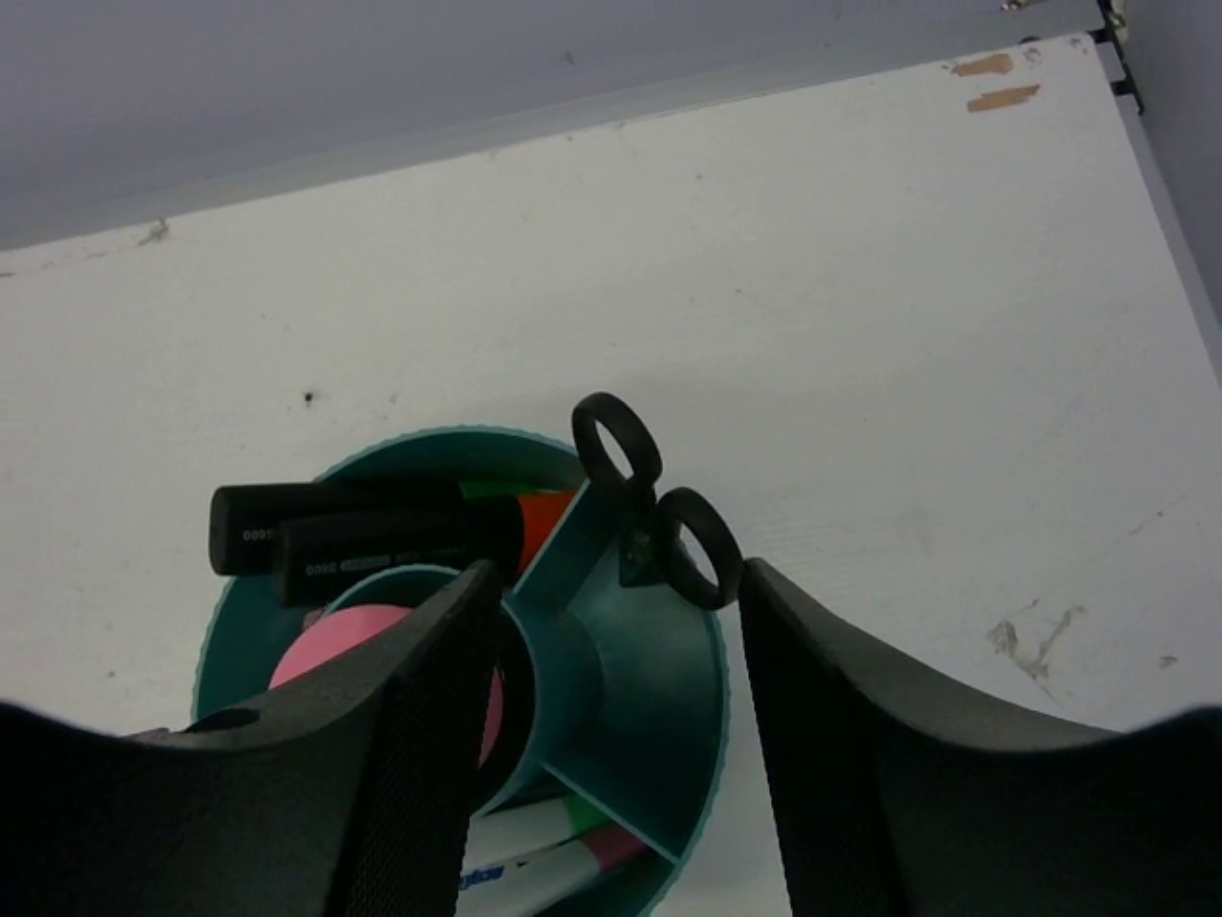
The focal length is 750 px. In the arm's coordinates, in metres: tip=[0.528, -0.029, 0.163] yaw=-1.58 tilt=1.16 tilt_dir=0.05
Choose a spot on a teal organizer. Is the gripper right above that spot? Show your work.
Teal organizer: pixel (631, 673)
Going straight down, the gripper lands at: (670, 614)
Offset right in the image ≈ -0.014 m
Offset up in the image ≈ -0.020 m
Image right, in the arm's axes = (cos(yaw), sin(yaw)) = (cos(-1.58), sin(-1.58)) = (-0.009, -1.000)
Image up, in the arm's axes = (-sin(yaw), cos(yaw)) = (1.000, -0.009)
Move = offset right × image right + offset up × image up = -0.014 × (-0.009, -1.000) + (-0.020) × (1.000, -0.009) = (-0.020, 0.014) m
New position = tip + move = (0.528, -0.029) + (-0.020, 0.014) = (0.508, -0.015) m
Distance to move = √((-0.020)² + 0.014²) = 0.024 m
Lined up (within 0.02 m)? 0.024 ≥ 0.02, so no
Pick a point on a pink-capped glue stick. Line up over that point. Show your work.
Pink-capped glue stick: pixel (558, 874)
Going straight down, the gripper lands at: (670, 614)
Offset right in the image ≈ -0.029 m
Offset up in the image ≈ -0.075 m
Image right, in the arm's axes = (cos(yaw), sin(yaw)) = (cos(-1.58), sin(-1.58)) = (-0.009, -1.000)
Image up, in the arm's axes = (-sin(yaw), cos(yaw)) = (1.000, -0.009)
Move = offset right × image right + offset up × image up = -0.029 × (-0.009, -1.000) + (-0.075) × (1.000, -0.009) = (-0.075, 0.030) m
New position = tip + move = (0.528, -0.029) + (-0.075, 0.030) = (0.453, 0.001) m
Distance to move = √((-0.075)² + 0.030²) = 0.081 m
Lined up before the move (within 0.02 m)? 0.081 ≥ 0.02, so no
